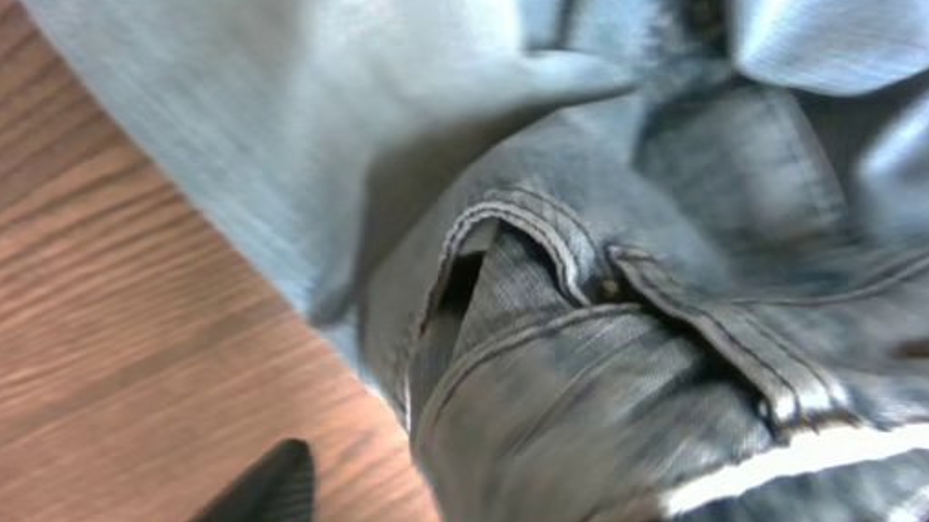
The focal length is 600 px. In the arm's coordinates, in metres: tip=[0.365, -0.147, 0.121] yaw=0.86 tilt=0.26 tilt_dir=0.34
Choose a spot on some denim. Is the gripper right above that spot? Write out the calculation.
Denim: at (480, 68)
Going straight down, the gripper lands at: (358, 169)
Error right in the image ≈ 0.039 m
Error up in the image ≈ 0.030 m
Image right, in the arm's axes = (cos(yaw), sin(yaw)) = (cos(0.86), sin(0.86)) = (0.652, 0.758)
Image up, in the arm's axes = (-sin(yaw), cos(yaw)) = (-0.758, 0.652)
Move = error right * image right + error up * image up = 0.039 * (0.652, 0.758) + 0.030 * (-0.758, 0.652) = (0.003, 0.049) m
New position = tip + move = (0.365, -0.147) + (0.003, 0.049) = (0.368, -0.098) m
Length of the move = sqrt(0.003^2 + 0.049^2) = 0.049 m
Lined up (within 0.02 m)? 0.049 >= 0.02, so no
